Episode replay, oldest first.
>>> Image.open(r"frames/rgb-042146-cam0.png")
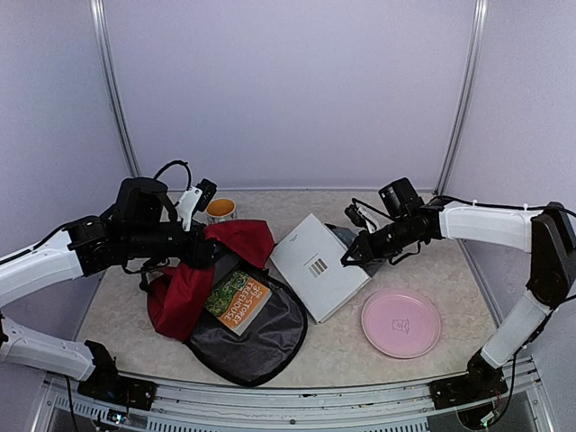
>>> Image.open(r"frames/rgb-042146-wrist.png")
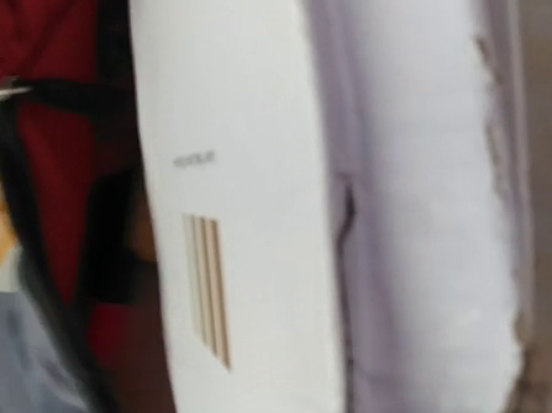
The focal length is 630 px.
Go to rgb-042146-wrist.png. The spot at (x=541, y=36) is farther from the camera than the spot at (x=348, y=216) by 12cm.
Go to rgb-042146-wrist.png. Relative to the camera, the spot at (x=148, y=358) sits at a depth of 29cm.
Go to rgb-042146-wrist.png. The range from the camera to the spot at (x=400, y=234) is 7cm.
